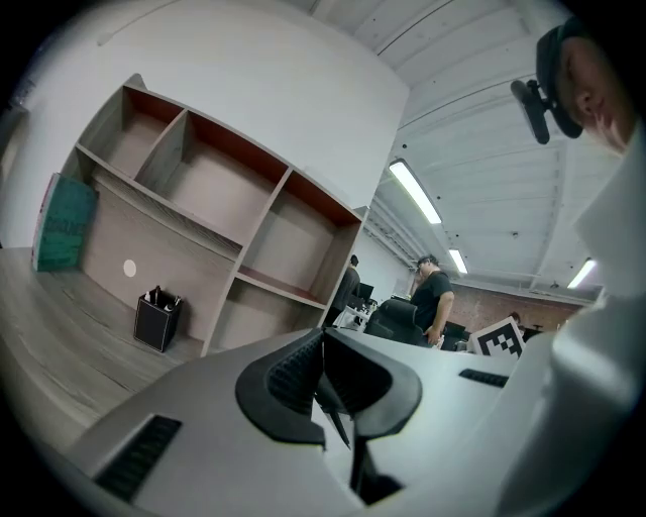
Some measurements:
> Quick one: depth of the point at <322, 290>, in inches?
The point at <322, 290> sits about 18.0 inches away.
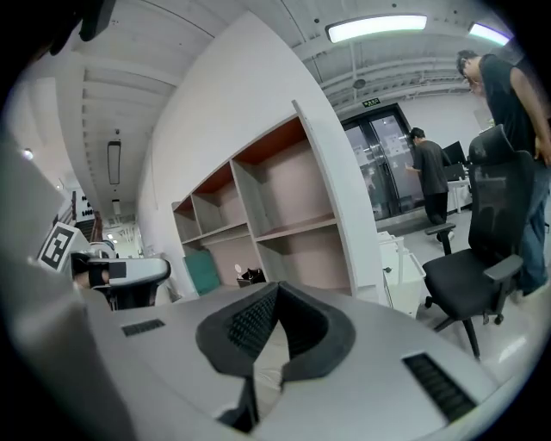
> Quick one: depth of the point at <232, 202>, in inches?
The point at <232, 202> sits about 23.6 inches away.
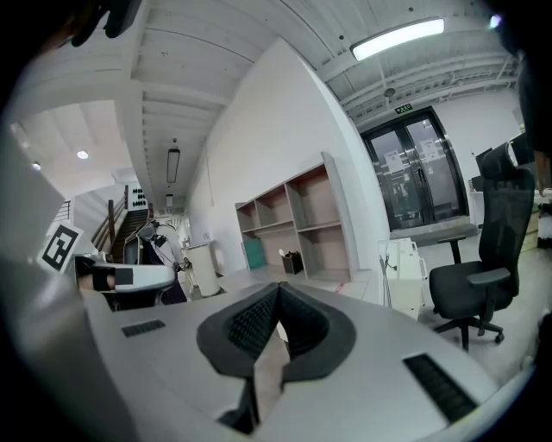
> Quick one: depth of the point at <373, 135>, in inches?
The point at <373, 135> sits about 91.1 inches away.
